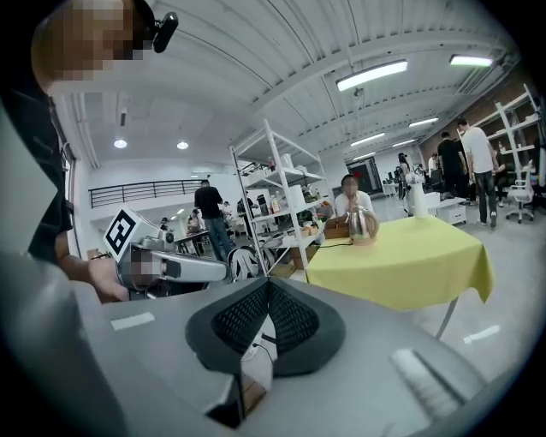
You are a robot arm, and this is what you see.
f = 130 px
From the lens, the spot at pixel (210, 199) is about 2.29 meters away.
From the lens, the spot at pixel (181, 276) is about 0.13 meters away.
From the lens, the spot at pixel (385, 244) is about 0.54 meters away.
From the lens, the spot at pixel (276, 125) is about 2.58 meters away.
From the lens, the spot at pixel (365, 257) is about 0.51 meters away.
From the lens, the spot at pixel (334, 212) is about 2.77 meters away.
